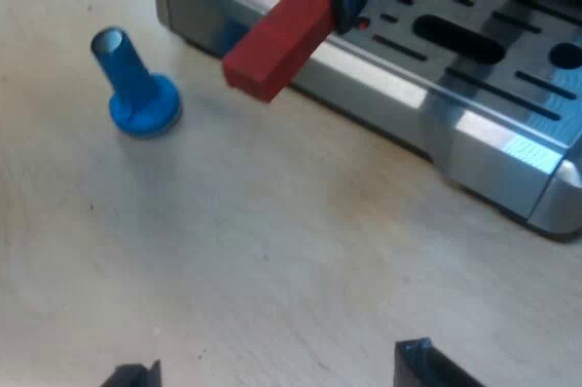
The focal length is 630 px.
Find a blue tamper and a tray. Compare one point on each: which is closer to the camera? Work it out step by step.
Blue tamper: at (135, 87), depth ≈ 41.8 cm
Tray: at (479, 113), depth ≈ 33.8 cm
Depths: 33.8 < 41.8
Answer: tray
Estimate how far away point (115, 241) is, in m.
0.415
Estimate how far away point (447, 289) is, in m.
0.359
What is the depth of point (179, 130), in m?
0.445
